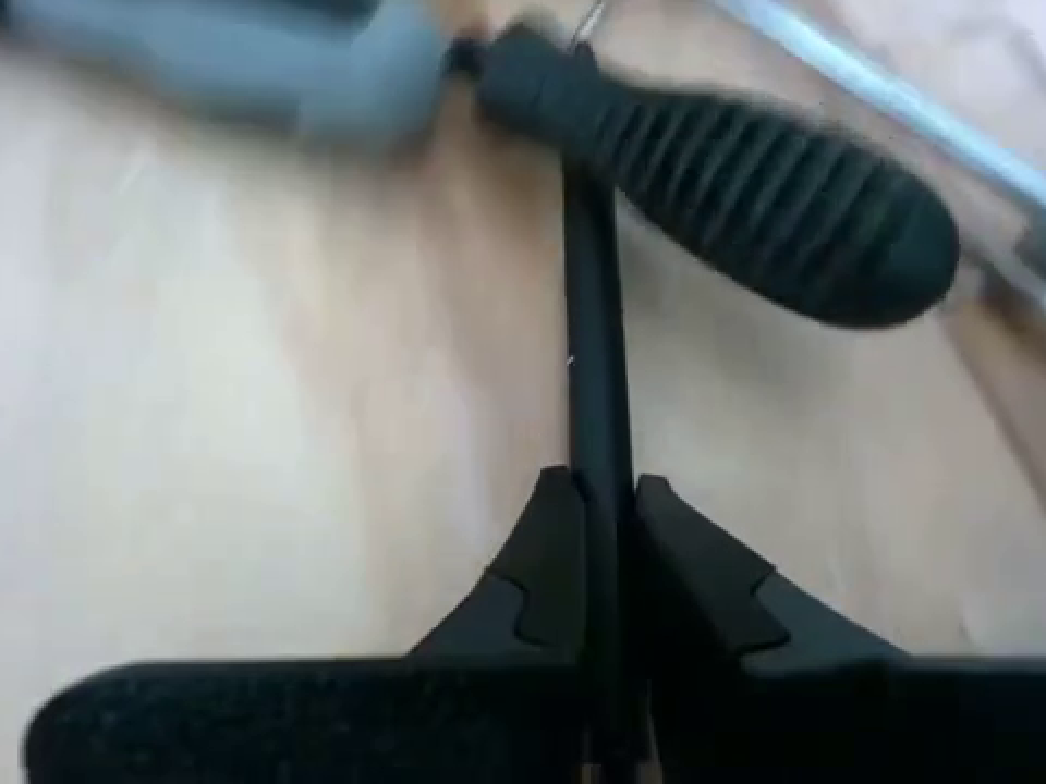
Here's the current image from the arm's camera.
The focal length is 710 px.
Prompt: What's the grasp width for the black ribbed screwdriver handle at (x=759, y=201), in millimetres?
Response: 22 millimetres

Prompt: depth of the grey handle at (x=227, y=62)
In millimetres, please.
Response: 111 millimetres

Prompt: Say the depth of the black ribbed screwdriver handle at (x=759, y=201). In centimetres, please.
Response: 9.8 centimetres

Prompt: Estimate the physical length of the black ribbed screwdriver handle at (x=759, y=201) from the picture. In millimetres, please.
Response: 84 millimetres

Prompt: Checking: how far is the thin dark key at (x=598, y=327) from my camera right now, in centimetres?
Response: 10.8 centimetres

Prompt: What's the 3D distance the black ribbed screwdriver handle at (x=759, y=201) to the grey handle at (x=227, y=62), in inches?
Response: 3.4 inches

